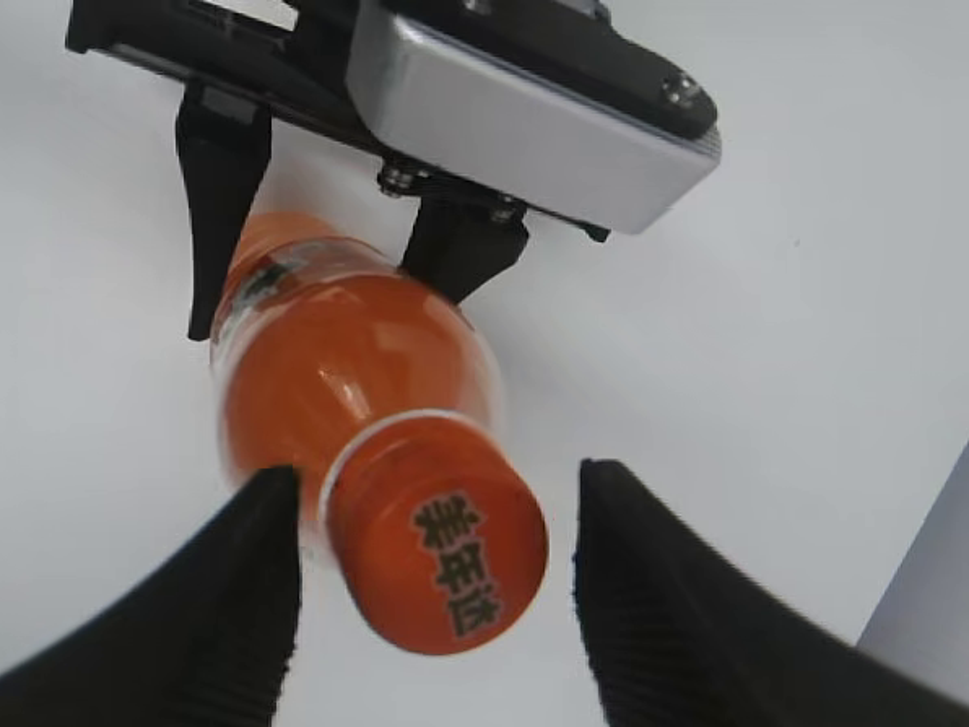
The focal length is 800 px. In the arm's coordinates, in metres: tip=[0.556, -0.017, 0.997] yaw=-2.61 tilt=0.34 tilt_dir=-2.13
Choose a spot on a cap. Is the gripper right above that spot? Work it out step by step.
Cap: pixel (441, 548)
Going straight down, the gripper lands at: (444, 527)
Gap right in the picture: about -0.004 m
Gap up in the picture: about 0.003 m
Picture right, in the arm's axes = (cos(yaw), sin(yaw)) = (cos(-2.61), sin(-2.61)) = (-0.862, -0.507)
Picture up, in the arm's axes = (-sin(yaw), cos(yaw)) = (0.507, -0.862)
Move = gap right * picture right + gap up * picture up = -0.004 * (-0.862, -0.507) + 0.003 * (0.507, -0.862) = (0.005, -0.001) m
Goal = tip + move = (0.556, -0.017) + (0.005, -0.001) = (0.561, -0.018) m
Distance to move = sqrt(0.005^2 + (-0.001)^2) = 0.005 m
Lined up (within 0.02 m)? 0.005 < 0.02, so yes
